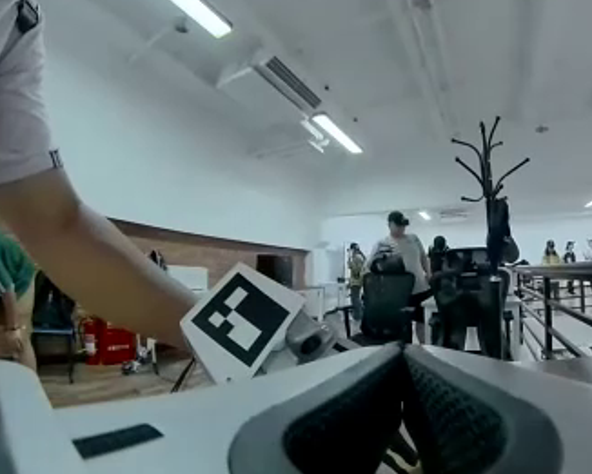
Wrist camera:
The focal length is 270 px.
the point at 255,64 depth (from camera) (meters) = 2.76
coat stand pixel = 491,193
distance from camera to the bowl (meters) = Bowl not found.
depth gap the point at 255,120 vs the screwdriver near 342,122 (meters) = No screwdriver in view.
